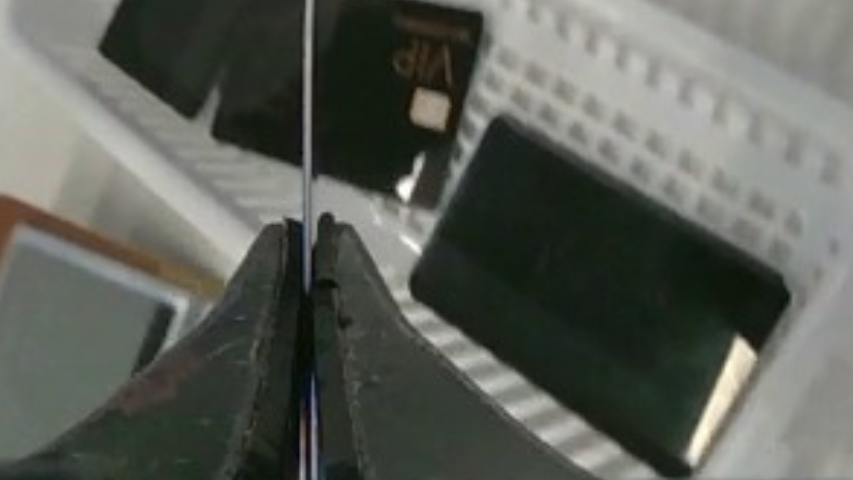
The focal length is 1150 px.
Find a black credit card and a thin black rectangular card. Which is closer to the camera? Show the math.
Black credit card: pixel (394, 59), depth ≈ 32.5 cm
Thin black rectangular card: pixel (583, 283), depth ≈ 28.2 cm
Comparison: 28.2 < 32.5
Closer to the camera: thin black rectangular card
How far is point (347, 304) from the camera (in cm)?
11.0
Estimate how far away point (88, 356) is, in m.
0.349
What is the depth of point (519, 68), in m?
0.307
